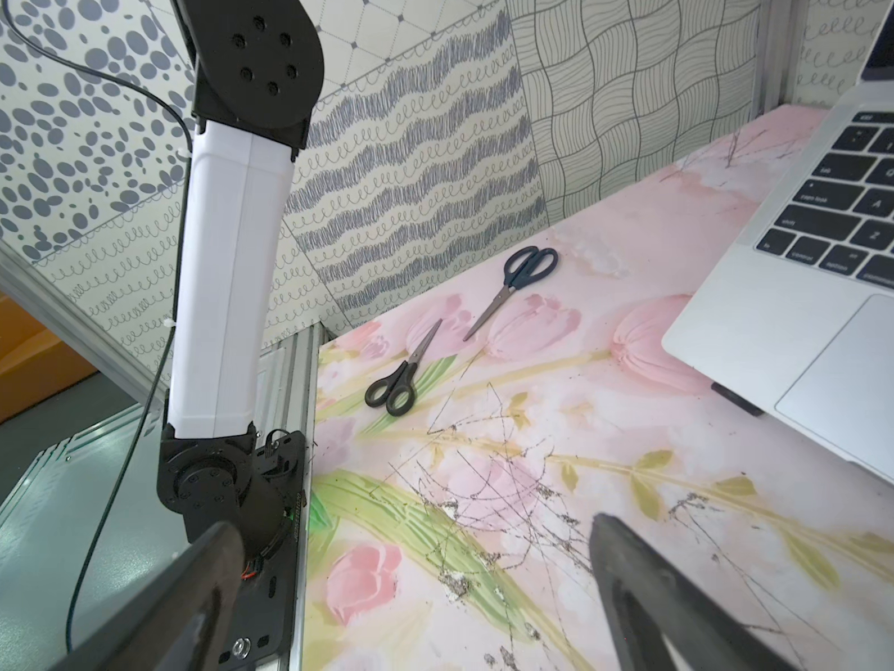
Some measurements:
**Is the gripper more to the left than the laptop seen at (816, 323) is? (Y/N)**
Y

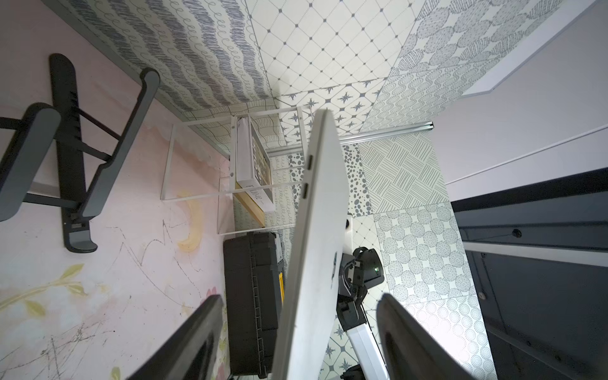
**Is the gripper more to the left than the black stand seen at (81, 202) is? (Y/N)**
N

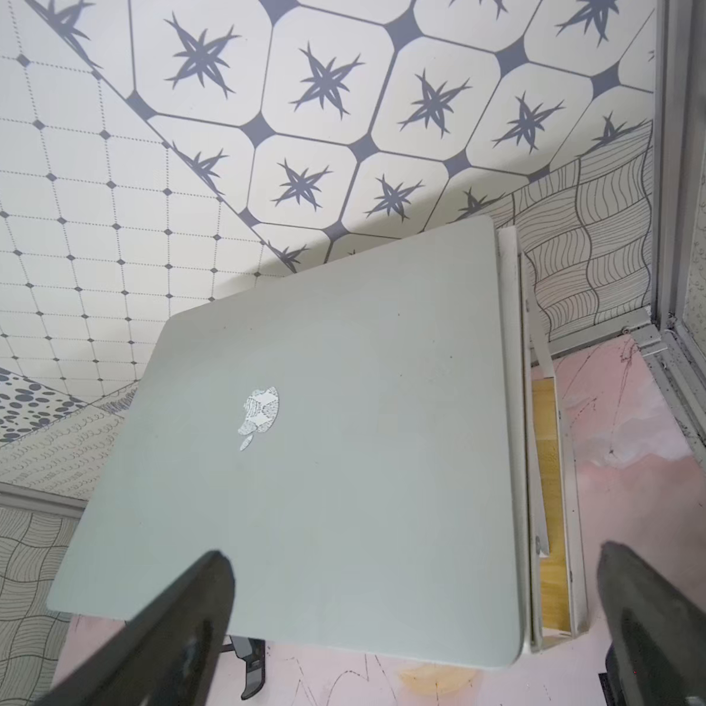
**Is the gripper more to the left than the laptop seen at (312, 449) is? (Y/N)**
N

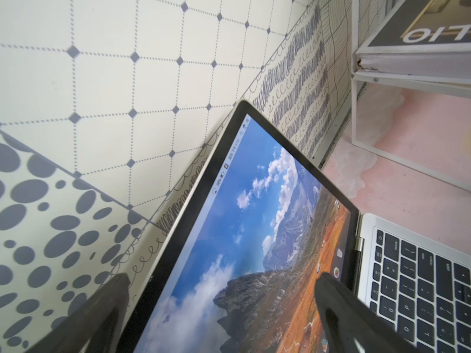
**Is the gripper more to the left than the laptop lid seen at (266, 226) is? (Y/N)**
Y

